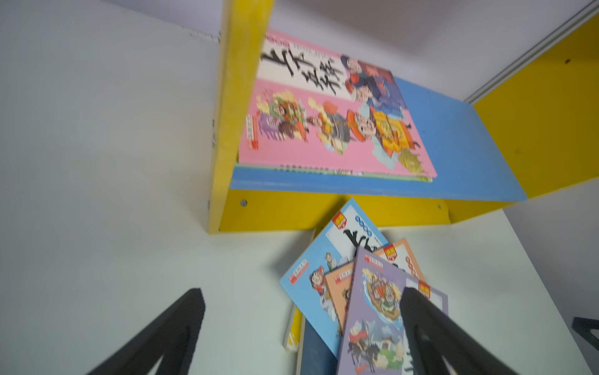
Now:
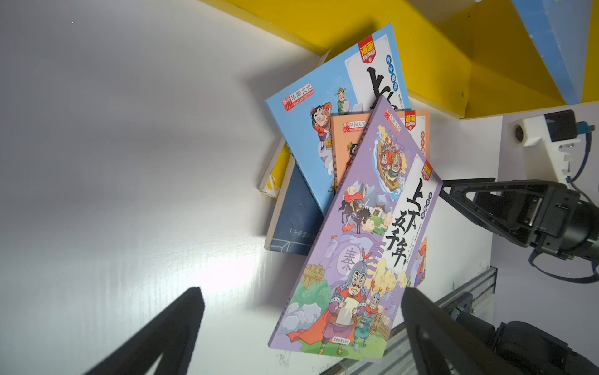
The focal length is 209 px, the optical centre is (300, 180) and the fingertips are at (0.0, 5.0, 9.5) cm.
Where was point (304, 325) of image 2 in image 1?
out of view
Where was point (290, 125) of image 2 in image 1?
[297, 292]
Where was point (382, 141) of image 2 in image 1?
[370, 280]
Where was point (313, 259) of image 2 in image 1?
out of view
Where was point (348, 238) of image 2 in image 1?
out of view
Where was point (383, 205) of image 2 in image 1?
[390, 337]
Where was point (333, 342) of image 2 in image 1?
out of view
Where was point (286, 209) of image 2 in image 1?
[305, 360]
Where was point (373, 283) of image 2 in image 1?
out of view
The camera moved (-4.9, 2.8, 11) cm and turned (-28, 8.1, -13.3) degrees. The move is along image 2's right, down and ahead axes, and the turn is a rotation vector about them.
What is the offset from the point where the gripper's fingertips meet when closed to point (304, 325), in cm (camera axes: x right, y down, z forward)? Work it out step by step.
Match in image 1: out of view, so can't triangulate
Estimated depth ≈ 18.6 cm
Right of the camera ≈ 0.4 cm
Down from the camera ≈ 12.1 cm
Offset = (right, down, depth) − fingertips = (0.4, 12.1, 18.6) − (0.0, 5.0, 9.5) = (0.4, 7.1, 9.1) cm
Is that point where the fingertips would close? no
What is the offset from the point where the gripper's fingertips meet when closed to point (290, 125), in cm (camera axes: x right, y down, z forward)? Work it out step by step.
Match in image 1: (297, 292)
Lens distortion: small, but non-square pixels can throw off triangulation
Estimated depth ≈ 16.8 cm
Right of the camera ≈ -0.8 cm
Down from the camera ≈ -4.1 cm
Offset = (right, down, depth) − fingertips = (-0.8, -4.1, 16.8) − (0.0, 5.0, 9.5) = (-0.8, -9.1, 7.3) cm
Is that point where the fingertips would close? no
